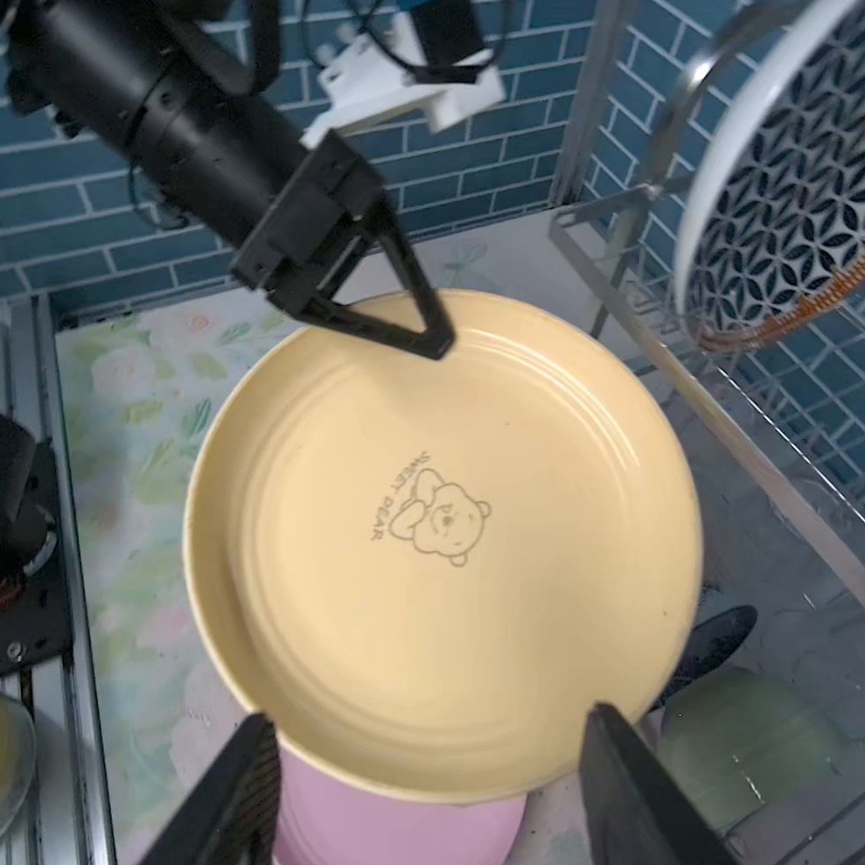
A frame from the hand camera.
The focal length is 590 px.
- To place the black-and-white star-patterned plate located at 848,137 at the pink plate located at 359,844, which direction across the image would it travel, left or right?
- Left.
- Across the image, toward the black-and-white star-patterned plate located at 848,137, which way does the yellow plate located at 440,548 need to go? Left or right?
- Right.
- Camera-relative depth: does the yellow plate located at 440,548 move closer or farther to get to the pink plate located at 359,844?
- Farther.
